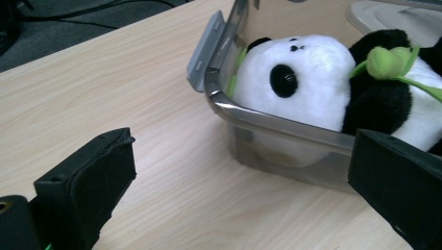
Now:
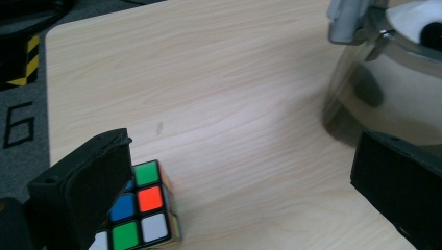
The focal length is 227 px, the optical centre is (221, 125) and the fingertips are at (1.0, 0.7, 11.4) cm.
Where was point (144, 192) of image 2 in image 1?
out of view
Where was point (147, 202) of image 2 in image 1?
out of view
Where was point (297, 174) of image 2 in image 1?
[207, 204]
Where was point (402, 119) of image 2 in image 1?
[270, 150]
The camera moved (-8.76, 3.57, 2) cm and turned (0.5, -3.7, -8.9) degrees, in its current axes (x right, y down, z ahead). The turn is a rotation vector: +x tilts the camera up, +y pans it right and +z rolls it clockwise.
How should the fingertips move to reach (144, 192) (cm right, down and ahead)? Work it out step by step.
In image 1: out of view, so can't triangulate
Depth ~ 15.6 cm
Right of the camera = (x - centre x) * depth / focal length = (144 - 221) * 15.6 / 227 = -5.3 cm
Down from the camera = (y - centre y) * depth / focal length = (192 - 125) * 15.6 / 227 = 4.6 cm
From the fingertips = (right, down, depth) - fingertips = (-5.3, 4.6, 15.6) - (1.0, 0.7, 11.4) = (-6.3, 3.9, 4.2) cm
Would closing now pinch that exact spot? no
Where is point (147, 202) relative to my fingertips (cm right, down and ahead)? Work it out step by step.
In image 1: out of view, so can't triangulate
Depth ~ 15.3 cm
Right of the camera = (x - centre x) * depth / focal length = (147 - 221) * 15.3 / 227 = -5.0 cm
Down from the camera = (y - centre y) * depth / focal length = (202 - 125) * 15.3 / 227 = 5.2 cm
From the fingertips = (right, down, depth) - fingertips = (-5.0, 5.2, 15.3) - (1.0, 0.7, 11.4) = (-6.0, 4.5, 3.9) cm
Would closing now pinch that exact spot? no
